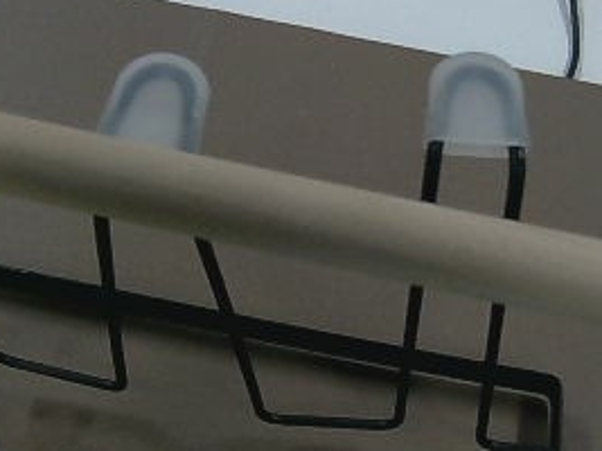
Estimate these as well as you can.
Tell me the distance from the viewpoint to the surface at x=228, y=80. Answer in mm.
424 millimetres

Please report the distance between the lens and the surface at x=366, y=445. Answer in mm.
335 millimetres

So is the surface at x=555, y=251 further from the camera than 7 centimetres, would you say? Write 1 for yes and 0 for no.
1

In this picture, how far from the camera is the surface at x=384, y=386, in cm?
34.6 centimetres

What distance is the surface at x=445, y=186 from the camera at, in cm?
39.4 centimetres

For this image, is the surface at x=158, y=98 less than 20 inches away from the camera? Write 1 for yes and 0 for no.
1

